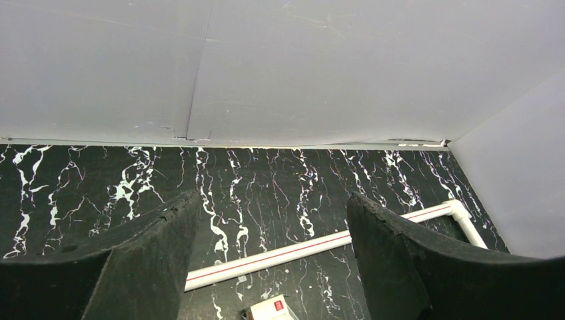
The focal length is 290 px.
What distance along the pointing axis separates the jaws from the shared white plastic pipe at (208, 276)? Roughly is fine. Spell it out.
six centimetres
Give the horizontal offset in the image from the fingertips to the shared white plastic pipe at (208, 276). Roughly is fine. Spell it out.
left ten centimetres
